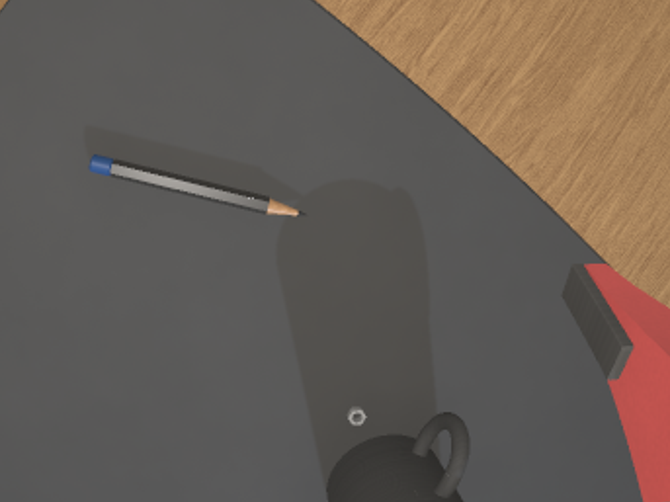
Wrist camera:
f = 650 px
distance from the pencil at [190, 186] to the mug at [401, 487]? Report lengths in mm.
Roughly 199 mm.

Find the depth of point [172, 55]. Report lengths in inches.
Approximately 13.0 in.

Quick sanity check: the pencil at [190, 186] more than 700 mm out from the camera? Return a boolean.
False

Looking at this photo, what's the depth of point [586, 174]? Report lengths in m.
Looks like 1.212 m.

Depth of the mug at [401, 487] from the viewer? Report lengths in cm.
33.9 cm from the camera.

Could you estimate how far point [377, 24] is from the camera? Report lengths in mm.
1088 mm, roughly.

